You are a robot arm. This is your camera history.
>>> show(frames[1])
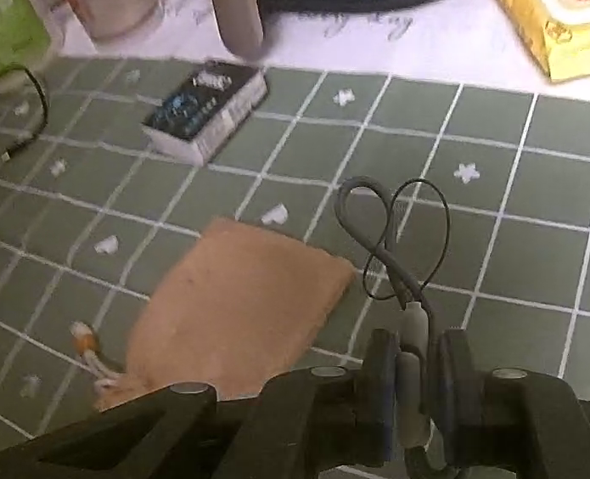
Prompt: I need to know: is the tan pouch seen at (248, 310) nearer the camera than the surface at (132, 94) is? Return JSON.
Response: {"estimate": true}

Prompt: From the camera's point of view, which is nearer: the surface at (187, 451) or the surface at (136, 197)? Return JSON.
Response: {"estimate": "surface at (187, 451)"}

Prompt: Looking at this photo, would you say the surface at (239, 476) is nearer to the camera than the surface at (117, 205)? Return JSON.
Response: {"estimate": true}

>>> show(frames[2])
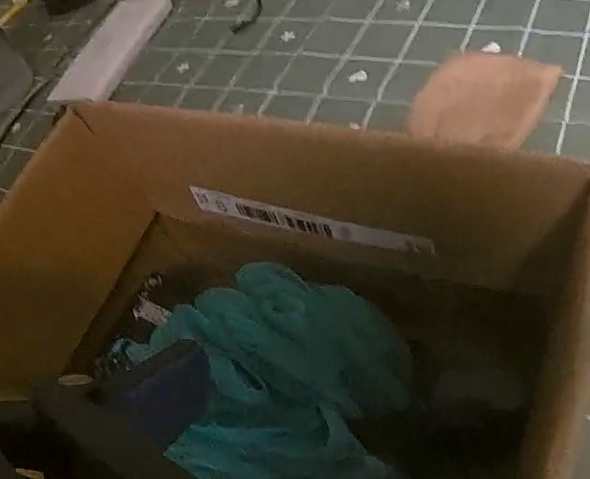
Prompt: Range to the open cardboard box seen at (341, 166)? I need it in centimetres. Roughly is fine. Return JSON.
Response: {"estimate_cm": 25}

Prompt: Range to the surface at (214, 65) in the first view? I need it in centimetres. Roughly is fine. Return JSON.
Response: {"estimate_cm": 43}

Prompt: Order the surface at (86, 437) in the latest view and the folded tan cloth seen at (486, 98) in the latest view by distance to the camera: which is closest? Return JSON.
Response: {"estimate": "surface at (86, 437) in the latest view"}

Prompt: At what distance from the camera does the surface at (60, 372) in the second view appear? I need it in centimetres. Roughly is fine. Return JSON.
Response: {"estimate_cm": 33}

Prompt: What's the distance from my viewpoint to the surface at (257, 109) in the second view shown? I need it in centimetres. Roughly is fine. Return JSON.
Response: {"estimate_cm": 52}

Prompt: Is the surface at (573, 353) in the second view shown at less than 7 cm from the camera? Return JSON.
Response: {"estimate": false}

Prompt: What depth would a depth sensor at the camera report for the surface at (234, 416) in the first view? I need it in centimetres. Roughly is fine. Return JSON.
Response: {"estimate_cm": 9}

